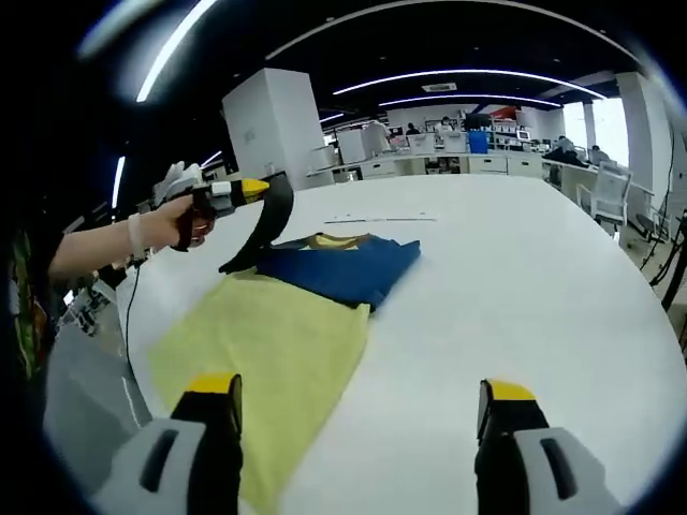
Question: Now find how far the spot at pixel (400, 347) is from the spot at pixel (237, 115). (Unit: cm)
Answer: 355.1cm

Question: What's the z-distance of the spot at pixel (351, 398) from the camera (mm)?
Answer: 166mm

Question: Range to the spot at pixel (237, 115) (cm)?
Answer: 230.1cm

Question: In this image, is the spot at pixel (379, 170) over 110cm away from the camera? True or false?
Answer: True

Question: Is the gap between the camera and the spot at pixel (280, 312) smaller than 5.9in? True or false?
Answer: False

